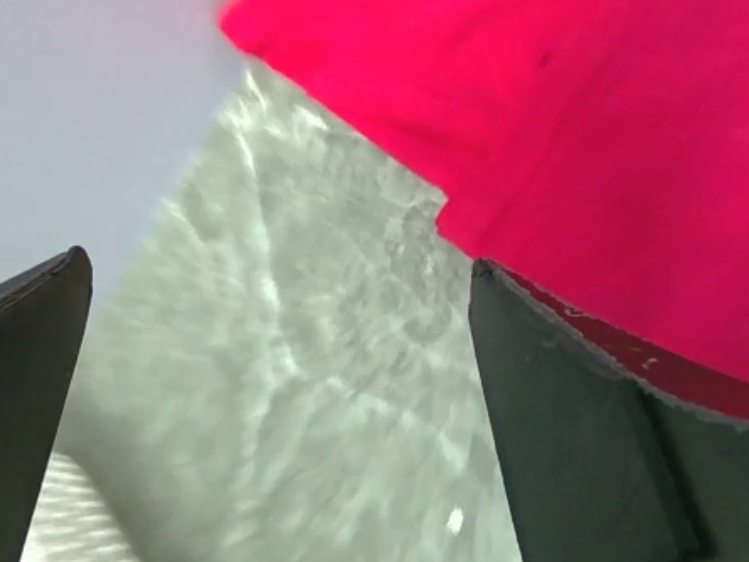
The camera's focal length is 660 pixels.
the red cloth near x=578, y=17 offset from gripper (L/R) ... right 5.4 in
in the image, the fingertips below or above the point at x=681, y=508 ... above
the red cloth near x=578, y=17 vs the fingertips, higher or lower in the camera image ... higher
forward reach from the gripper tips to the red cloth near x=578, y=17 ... 7.4 in
